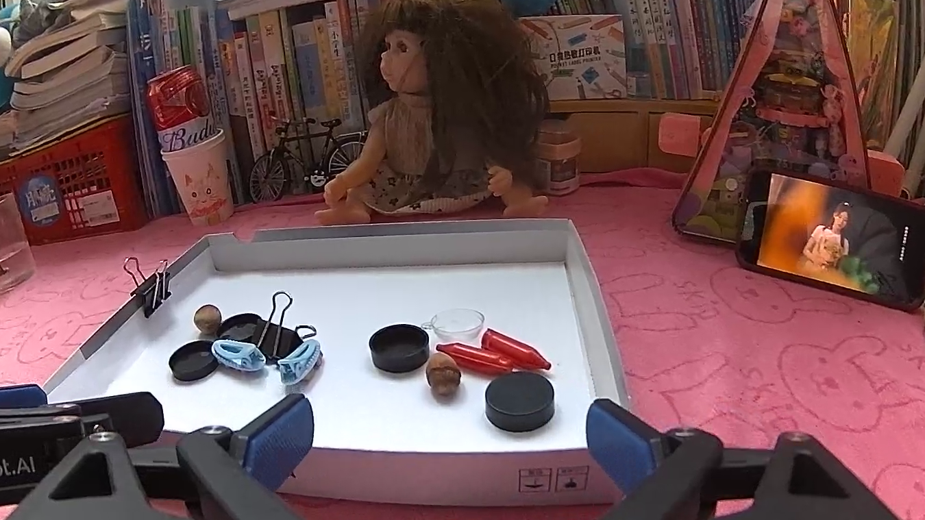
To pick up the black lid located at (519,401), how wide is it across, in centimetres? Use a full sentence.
The span of the black lid located at (519,401) from edge to edge is 3.2 centimetres.

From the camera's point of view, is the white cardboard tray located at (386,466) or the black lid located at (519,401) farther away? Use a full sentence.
Checking the black lid located at (519,401) against the white cardboard tray located at (386,466), the farther from the camera turns out to be the black lid.

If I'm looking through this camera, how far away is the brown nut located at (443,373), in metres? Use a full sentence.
Measured from the camera, the brown nut located at (443,373) is 0.252 metres away.

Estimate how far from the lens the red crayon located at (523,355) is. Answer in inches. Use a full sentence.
Looking through the camera, the red crayon located at (523,355) is about 10.4 inches away.

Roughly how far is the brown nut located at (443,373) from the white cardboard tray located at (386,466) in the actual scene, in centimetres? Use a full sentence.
Going straight from the brown nut located at (443,373) to the white cardboard tray located at (386,466) covers 7.6 centimetres.

